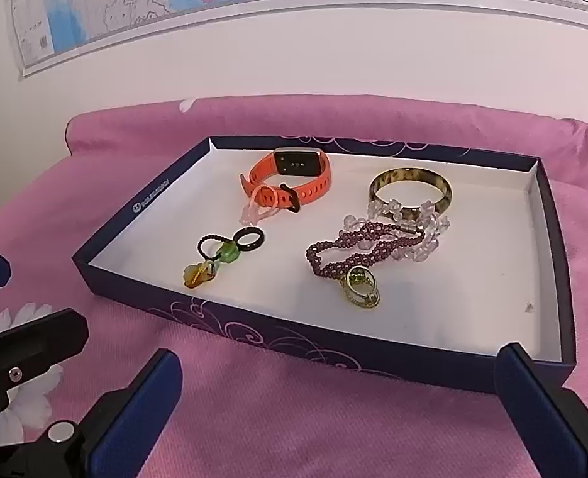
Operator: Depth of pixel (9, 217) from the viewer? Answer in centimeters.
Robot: It's 38.6 centimeters away.
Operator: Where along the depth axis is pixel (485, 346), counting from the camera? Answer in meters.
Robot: The camera is 0.171 meters from pixel (485, 346).
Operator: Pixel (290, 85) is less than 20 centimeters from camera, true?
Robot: no
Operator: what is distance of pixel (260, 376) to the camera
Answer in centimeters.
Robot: Approximately 18.3 centimeters.
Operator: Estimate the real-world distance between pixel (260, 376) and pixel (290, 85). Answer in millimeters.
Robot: About 312 millimeters apart.
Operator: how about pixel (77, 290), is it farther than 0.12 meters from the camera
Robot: yes
